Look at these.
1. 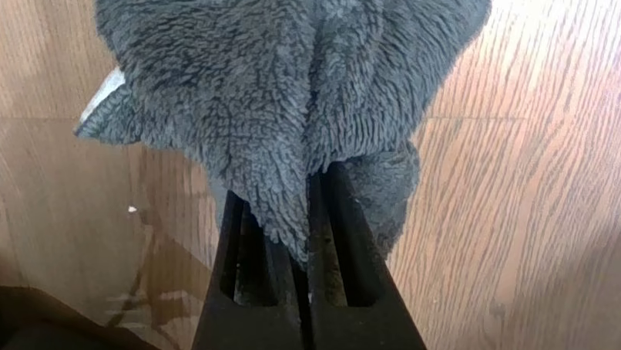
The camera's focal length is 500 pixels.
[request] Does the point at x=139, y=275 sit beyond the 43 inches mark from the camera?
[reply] no
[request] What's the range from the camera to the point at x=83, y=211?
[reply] 19.7 inches, roughly.
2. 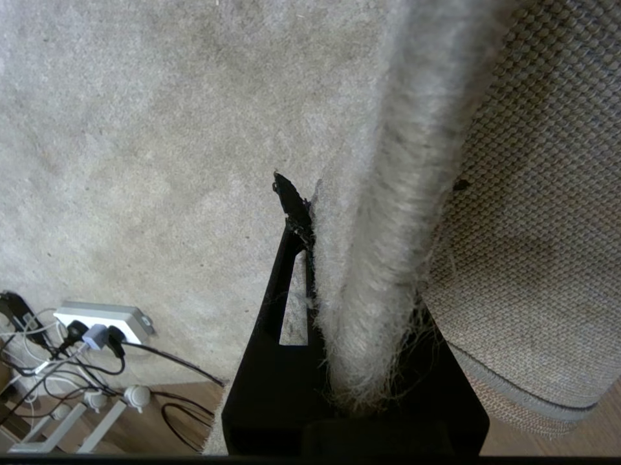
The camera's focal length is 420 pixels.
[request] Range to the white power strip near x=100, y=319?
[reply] Looks like 28.1 inches.
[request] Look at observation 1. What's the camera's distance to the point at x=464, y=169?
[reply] Close to 21.5 inches.
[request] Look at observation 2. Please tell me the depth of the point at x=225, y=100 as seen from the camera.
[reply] 15.2 inches, roughly.
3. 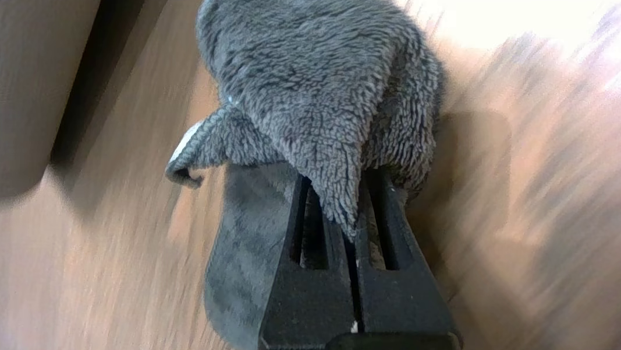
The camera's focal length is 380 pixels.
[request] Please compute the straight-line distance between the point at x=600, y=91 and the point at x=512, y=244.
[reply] Somewhere around 2.2 inches.
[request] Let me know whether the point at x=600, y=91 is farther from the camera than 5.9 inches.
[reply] no
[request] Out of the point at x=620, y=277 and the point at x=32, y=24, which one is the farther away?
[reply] The point at x=32, y=24 is more distant.
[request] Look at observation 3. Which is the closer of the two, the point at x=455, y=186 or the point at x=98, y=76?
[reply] Should be the point at x=455, y=186.
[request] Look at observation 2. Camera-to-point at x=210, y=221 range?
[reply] About 19.5 inches.
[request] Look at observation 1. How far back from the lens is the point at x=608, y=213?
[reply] Close to 24.2 inches.
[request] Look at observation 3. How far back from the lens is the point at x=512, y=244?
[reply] The depth is 5.1 inches.
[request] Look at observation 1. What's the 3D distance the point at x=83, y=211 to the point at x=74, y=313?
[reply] ~5.5 inches
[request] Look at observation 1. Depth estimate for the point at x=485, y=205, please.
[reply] Estimated at 22.6 inches.
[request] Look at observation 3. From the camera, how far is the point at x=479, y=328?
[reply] About 5.5 inches.
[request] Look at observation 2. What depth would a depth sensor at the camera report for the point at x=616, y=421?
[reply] It's about 16.7 inches away.
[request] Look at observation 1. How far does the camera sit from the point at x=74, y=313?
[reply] Maybe 21.7 inches.
